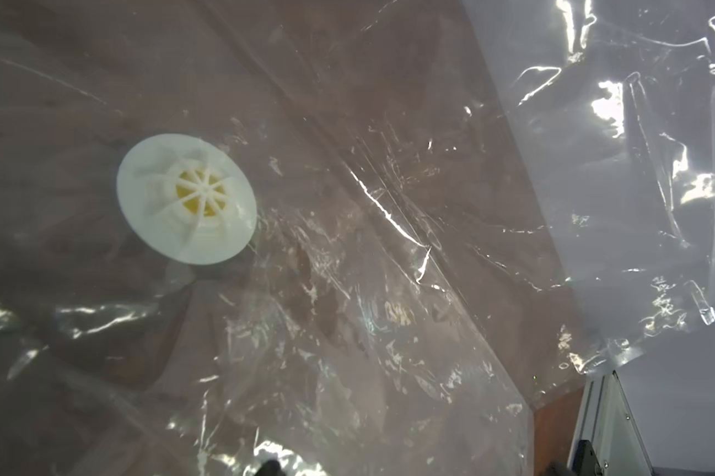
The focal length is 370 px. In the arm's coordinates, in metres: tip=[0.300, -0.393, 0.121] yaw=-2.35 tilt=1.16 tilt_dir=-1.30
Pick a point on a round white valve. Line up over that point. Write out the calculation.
Round white valve: pixel (186, 197)
Going straight down, the gripper lands at: (233, 440)
Offset right in the picture ≈ -0.043 m
Offset up in the picture ≈ 0.084 m
Picture right, in the arm's axes = (cos(yaw), sin(yaw)) = (cos(-2.35), sin(-2.35)) = (-0.703, -0.711)
Picture up, in the arm's axes = (-sin(yaw), cos(yaw)) = (0.711, -0.703)
Move = offset right × picture right + offset up × picture up = -0.043 × (-0.703, -0.711) + 0.084 × (0.711, -0.703) = (0.090, -0.028) m
New position = tip + move = (0.300, -0.393) + (0.090, -0.028) = (0.390, -0.421) m
Length of the move = √(0.090² + (-0.028)²) = 0.094 m
Lined up before the move (within 0.02 m)? 0.094 ≥ 0.02, so no
